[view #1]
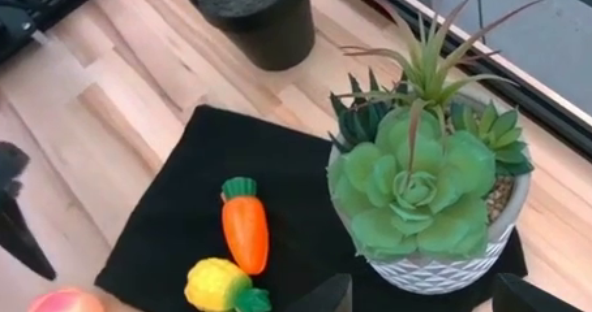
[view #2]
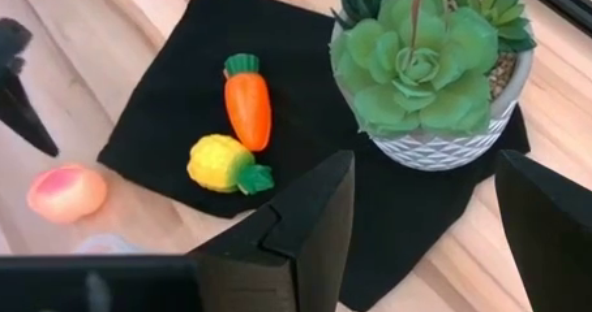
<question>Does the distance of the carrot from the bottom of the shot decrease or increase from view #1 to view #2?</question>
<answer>increase</answer>
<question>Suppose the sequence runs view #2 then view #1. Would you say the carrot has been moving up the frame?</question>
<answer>no</answer>
